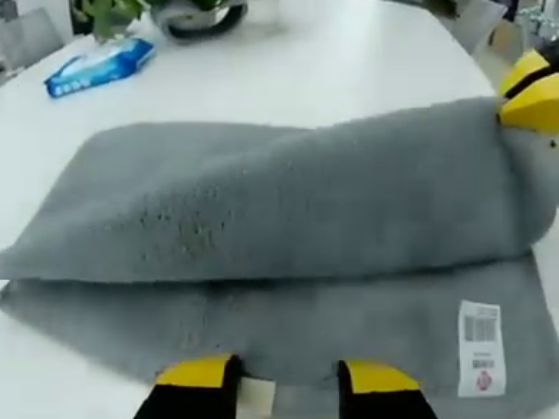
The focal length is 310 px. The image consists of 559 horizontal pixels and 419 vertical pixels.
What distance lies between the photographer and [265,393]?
108 millimetres

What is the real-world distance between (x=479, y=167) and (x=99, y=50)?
0.542m

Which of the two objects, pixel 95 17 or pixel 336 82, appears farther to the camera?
pixel 95 17

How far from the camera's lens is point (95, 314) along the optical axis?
12.9 cm

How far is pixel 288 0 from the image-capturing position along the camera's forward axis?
907 mm

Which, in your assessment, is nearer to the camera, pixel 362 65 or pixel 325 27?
pixel 362 65

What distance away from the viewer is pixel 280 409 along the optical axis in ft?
0.340

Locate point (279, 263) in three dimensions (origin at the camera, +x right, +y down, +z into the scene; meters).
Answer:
(0.000, 0.024, 0.133)

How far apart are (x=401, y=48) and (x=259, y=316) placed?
54.1cm

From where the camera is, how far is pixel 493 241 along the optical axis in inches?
5.54

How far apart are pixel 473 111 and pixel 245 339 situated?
0.158 m

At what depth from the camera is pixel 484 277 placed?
0.454 ft

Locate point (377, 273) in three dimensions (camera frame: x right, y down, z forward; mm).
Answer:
(47, 30, 140)

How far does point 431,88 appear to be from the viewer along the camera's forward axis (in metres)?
0.337

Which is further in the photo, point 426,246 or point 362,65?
point 362,65

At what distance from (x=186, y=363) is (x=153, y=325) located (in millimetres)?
44

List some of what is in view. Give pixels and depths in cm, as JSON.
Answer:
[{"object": "towel", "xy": [285, 195], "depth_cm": 12.8}]

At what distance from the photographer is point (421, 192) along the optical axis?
13.2 centimetres
